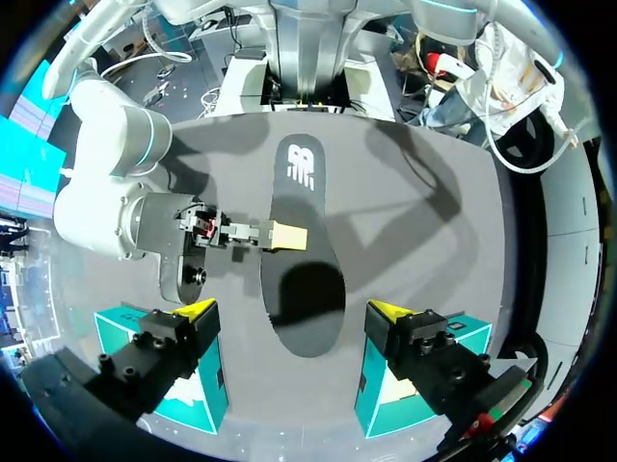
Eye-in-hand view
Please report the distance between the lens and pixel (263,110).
75.3 centimeters
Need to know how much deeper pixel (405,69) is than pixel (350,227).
87.6 centimeters
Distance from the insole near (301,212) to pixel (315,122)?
42.3 centimeters
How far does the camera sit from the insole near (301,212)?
21.7 centimeters
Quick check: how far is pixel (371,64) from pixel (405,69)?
109.8 centimeters
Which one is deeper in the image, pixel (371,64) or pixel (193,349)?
pixel (371,64)
